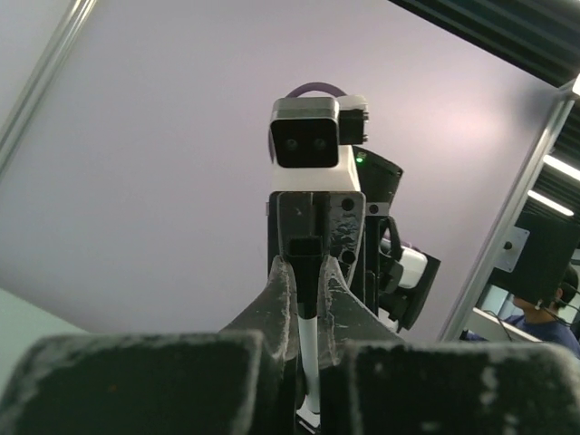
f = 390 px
Query: Camera-to-point at (573, 39) range?
Options: 197.4 cm | 668.9 cm | 107.3 cm | 363.4 cm
Result: 197.4 cm
Query: Has the point at (174, 180) got more than 40 cm of space between it and the camera?
Options: Yes | No
Result: Yes
Query: Does the gap between the lens and the point at (70, 20) exceed 50 cm?
Options: No | Yes
Result: Yes
Query: Answer this for the image: the point at (234, 175) closer to the camera than the point at (377, 196)?
Options: No | Yes
Result: No
Query: The point at (178, 255) is how far from the camera?
Options: 85.3 cm | 161.2 cm
Result: 85.3 cm
